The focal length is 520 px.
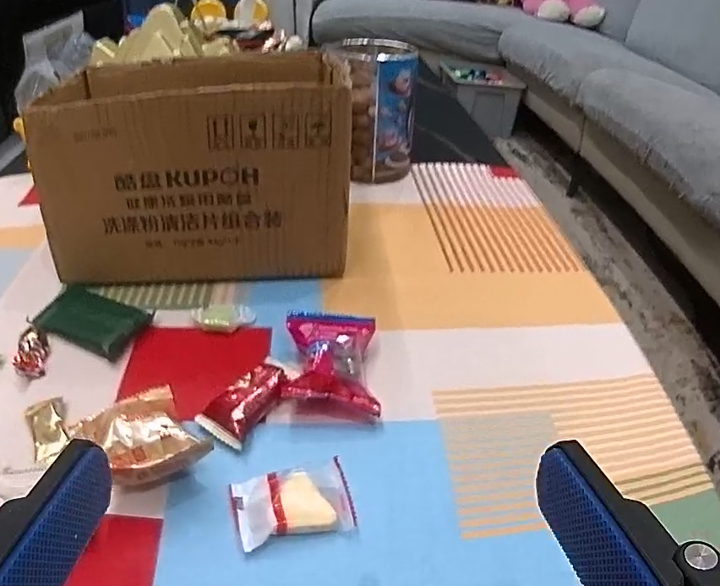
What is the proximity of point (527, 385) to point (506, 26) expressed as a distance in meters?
1.939

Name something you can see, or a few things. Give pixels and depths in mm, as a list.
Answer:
- gold packet (140,438): 232 mm
- dark green packet (94,320): 340 mm
- red packet (243,404): 281 mm
- snack tin (385,112): 507 mm
- open cardboard box (195,180): 336 mm

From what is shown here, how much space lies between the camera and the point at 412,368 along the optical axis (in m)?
0.337

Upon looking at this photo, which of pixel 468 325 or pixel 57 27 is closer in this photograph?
pixel 468 325

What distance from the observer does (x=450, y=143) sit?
2.211 ft

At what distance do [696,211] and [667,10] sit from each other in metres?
1.326

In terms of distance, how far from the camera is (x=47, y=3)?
1.622 meters

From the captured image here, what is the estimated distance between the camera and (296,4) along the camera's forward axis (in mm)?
2432

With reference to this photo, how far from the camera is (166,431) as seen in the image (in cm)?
23.9

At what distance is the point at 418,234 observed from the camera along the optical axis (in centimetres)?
47.4

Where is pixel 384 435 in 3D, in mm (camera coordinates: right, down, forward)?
(15, 81, 292)

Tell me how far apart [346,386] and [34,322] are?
24.1 centimetres

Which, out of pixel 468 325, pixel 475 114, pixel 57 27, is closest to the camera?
pixel 468 325

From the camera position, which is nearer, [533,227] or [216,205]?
[216,205]

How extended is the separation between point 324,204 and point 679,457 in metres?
0.296

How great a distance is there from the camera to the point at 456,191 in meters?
0.551

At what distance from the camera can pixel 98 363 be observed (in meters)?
0.320

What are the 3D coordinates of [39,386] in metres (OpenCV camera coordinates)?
(-0.213, 0.063, 0.297)
